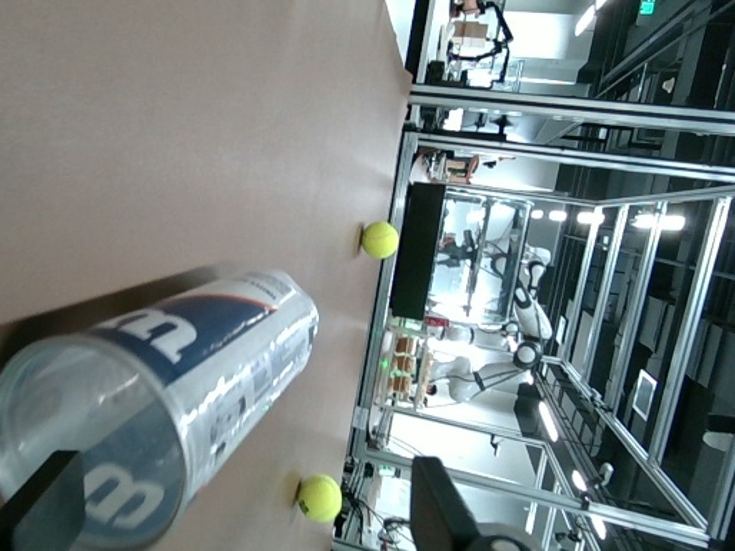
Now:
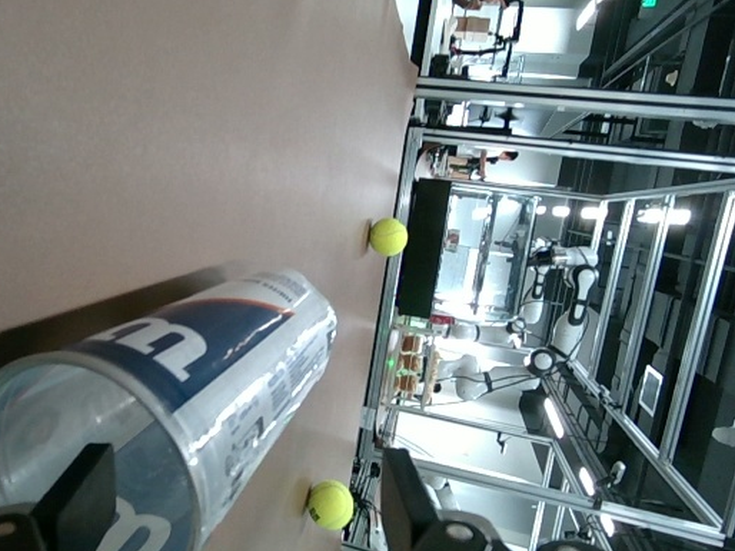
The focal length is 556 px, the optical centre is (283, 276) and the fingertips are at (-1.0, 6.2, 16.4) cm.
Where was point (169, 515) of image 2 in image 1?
[163, 481]
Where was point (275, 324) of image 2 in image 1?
[261, 318]
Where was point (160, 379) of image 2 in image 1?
[157, 360]
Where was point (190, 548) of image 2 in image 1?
[178, 504]
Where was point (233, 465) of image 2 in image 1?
[217, 436]
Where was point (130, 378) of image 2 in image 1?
[133, 358]
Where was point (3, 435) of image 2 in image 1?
[22, 408]
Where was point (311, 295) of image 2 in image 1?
[295, 294]
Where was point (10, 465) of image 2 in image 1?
[26, 434]
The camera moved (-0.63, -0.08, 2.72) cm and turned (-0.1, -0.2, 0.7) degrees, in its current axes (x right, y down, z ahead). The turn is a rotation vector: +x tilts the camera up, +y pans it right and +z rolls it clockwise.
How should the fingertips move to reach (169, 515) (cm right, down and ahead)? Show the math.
Match in image 1: (163, 481)
Lens distortion: small
Corrected for the turn = (163, 481) rotated by (0.1, 0.2, -0.7) degrees = (168, 481)
Disparity in y = 481 − 515 = -34 px
Pixels from centre = 481 − 276 = 205 px
Depth = (focal length × move down − pixels from centre × move ahead) / disparity = (556 × (-0.08) − 205 × 2.72) / (-34) = (-44.48 − 557.6) / (-34) = -602.08 / (-34) = 17.7 cm
Right of the camera = (x − centre x) × depth / focal length = (169 − 283) × 17.7 / 556 = -3.6 cm
Down from the camera = (y − centre y) × depth / focal length = (515 − 276) × 17.7 / 556 = 7.6 cm
Offset = (right, down, depth) − fingertips = (-3.6, 7.6, 17.7) − (-1.0, 6.2, 16.4) = (-2.6, 1.4, 1.3) cm
Is that point where the fingertips would close? maybe
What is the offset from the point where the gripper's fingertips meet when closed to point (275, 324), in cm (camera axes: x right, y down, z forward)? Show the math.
Match in image 1: (261, 318)
Lens distortion: small, but the shift is too small to rely on once the turn is undone
Estimated depth ≈ 23.1 cm
Right of the camera = (x − centre x) × depth / focal length = (275 − 283) × 23.1 / 556 = -0.3 cm
Down from the camera = (y − centre y) × depth / focal length = (324 − 276) × 23.1 / 556 = 2.0 cm
Offset = (right, down, depth) − fingertips = (-0.3, 2.0, 23.1) − (-1.0, 6.2, 16.4) = (0.7, -4.2, 6.7) cm
Is that point where the fingertips would close? no
